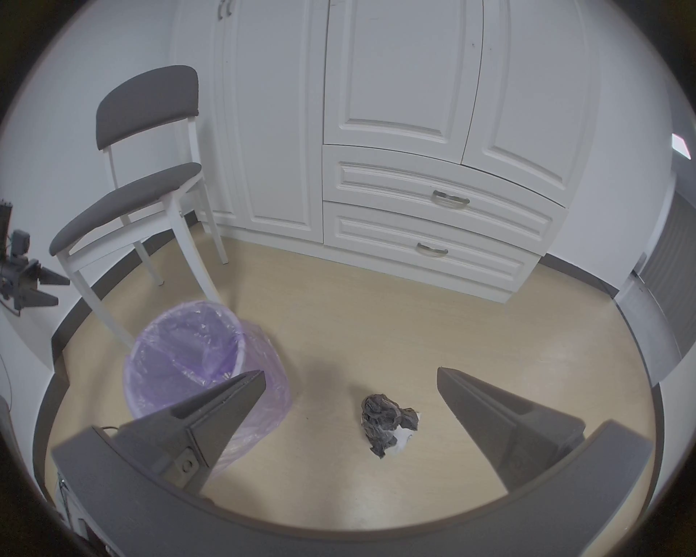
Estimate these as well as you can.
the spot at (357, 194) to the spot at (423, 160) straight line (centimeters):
22.5
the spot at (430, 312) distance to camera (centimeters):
61.4
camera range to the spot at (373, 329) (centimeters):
55.8
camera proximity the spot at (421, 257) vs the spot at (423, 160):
spot at (423, 160)
